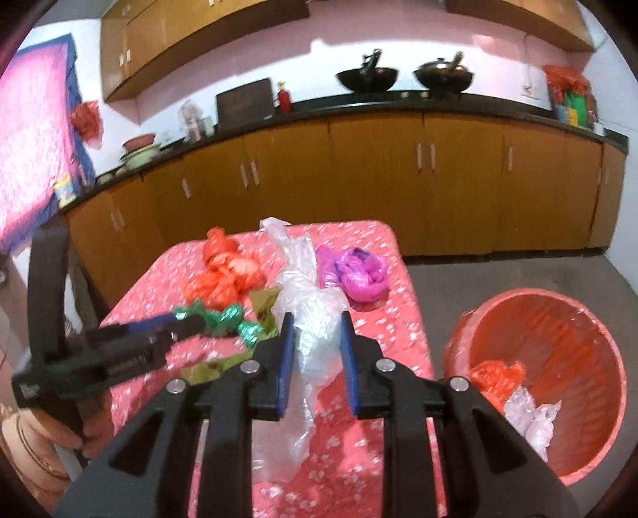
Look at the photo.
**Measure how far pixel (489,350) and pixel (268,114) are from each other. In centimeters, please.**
about 156.6cm

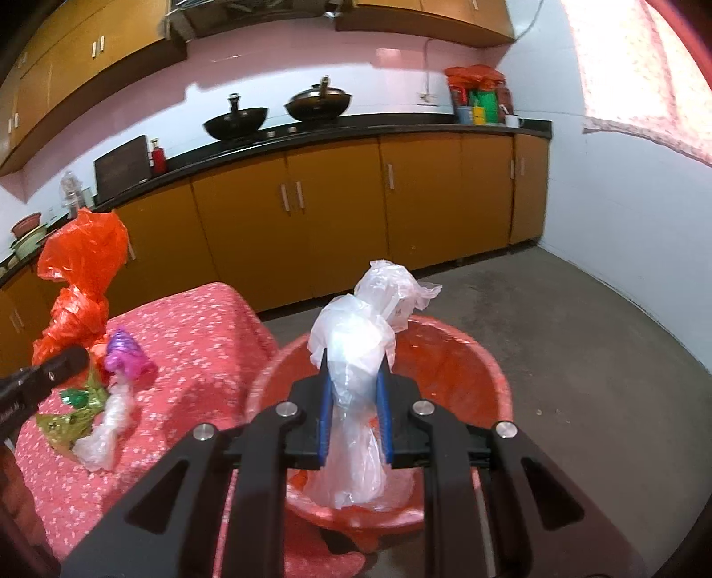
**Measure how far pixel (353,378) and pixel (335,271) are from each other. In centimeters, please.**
about 111.3cm

